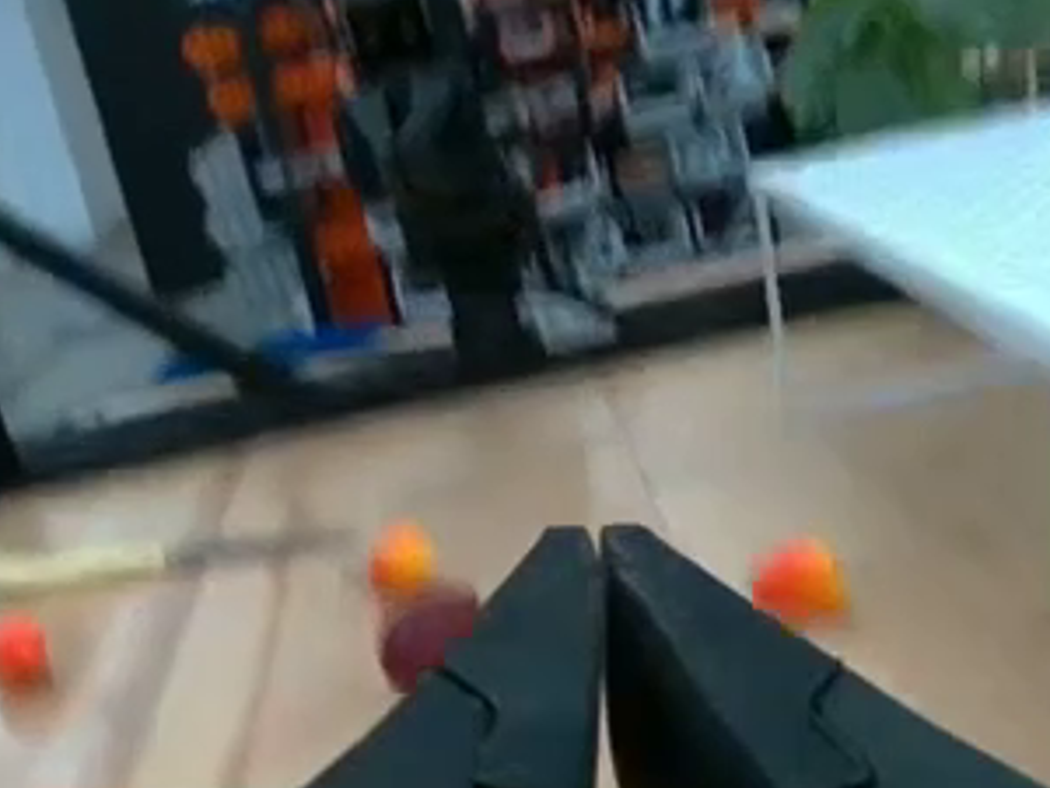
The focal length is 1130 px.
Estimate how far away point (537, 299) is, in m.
0.802
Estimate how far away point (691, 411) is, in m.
0.663
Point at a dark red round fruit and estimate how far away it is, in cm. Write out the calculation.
Location: (414, 632)
Opposite edges: (381, 672), (463, 590)
Span in pixels = √((463 − 381)² + (672 − 590)²) = 116 px
Physical span ≈ 4.3 cm
Distance from the camera = focal length × physical span / span in pixels = 1130 × 4.3 / 116 = 41.9 cm
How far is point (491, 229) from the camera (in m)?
0.744
